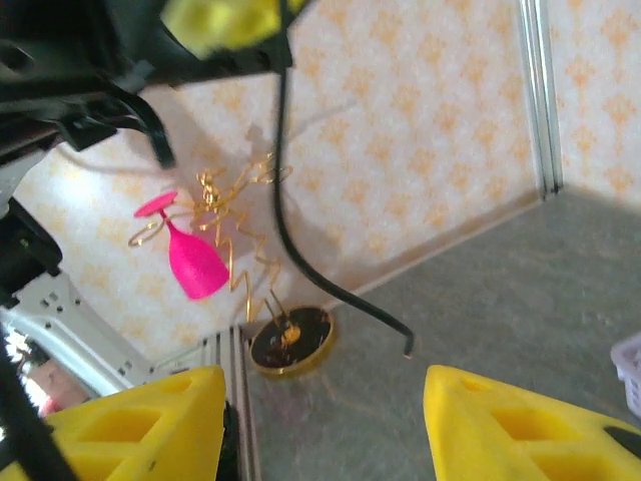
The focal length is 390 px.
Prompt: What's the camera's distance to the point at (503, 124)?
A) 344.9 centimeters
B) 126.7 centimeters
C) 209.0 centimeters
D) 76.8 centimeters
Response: D

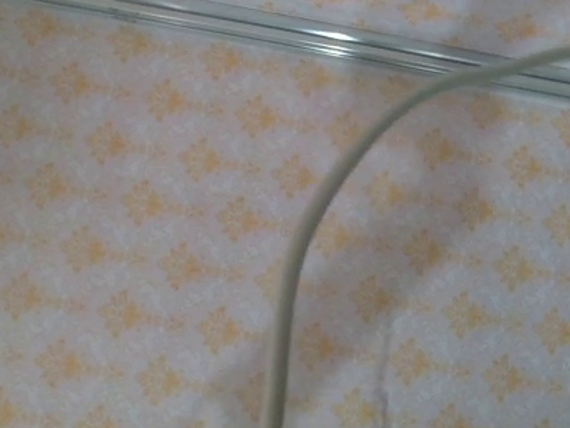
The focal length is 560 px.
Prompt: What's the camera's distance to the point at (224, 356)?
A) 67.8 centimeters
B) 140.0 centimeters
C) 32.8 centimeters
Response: A

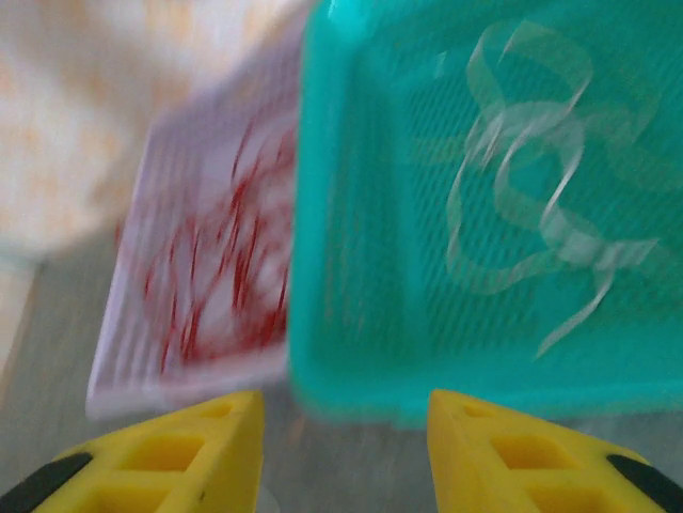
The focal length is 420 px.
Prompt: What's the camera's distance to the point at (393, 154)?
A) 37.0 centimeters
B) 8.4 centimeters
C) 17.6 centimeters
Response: A

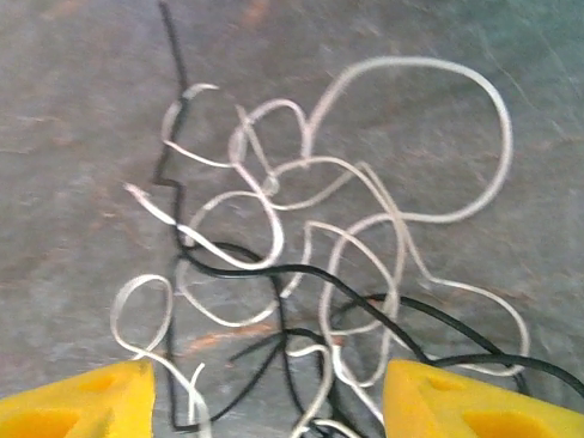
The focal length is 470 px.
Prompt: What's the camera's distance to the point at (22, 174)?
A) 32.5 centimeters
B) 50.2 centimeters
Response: A

